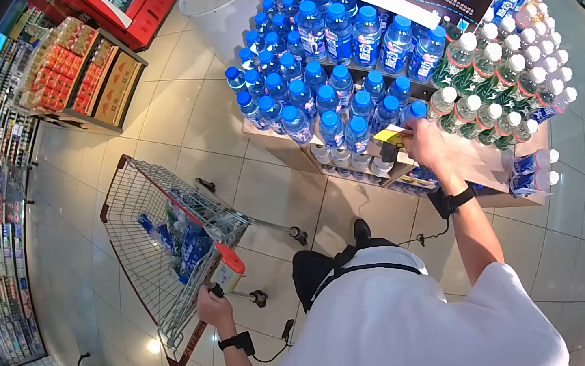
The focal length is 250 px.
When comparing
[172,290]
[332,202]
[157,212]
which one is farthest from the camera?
[332,202]

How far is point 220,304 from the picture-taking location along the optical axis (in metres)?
0.555

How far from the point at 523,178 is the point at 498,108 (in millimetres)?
284

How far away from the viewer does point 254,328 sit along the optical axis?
132.5cm

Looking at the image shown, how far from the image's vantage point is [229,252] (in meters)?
0.625

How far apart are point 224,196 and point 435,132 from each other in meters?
1.455

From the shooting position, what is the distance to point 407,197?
139.1 cm

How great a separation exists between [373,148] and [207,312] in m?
0.681

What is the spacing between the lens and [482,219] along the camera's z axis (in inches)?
14.09

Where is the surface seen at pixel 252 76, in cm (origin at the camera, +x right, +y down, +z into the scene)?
(-12.0, -30.2, 65.9)

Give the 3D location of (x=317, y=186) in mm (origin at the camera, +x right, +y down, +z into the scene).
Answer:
(153, 21, 1527)

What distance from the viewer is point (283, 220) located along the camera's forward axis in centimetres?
155.6

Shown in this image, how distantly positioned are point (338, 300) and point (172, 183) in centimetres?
105.3

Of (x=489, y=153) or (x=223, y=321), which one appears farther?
(x=489, y=153)

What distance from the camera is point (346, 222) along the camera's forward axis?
1463 millimetres

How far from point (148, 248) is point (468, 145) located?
1.472 m

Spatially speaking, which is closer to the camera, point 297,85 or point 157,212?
point 297,85

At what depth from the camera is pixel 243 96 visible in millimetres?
654

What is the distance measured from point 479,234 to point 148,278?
119.6 cm

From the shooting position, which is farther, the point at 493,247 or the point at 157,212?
the point at 157,212

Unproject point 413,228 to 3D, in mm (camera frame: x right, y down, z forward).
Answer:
(716, 266, 1339)

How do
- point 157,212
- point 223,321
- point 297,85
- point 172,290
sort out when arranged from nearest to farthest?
point 223,321, point 297,85, point 172,290, point 157,212

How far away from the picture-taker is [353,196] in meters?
1.467
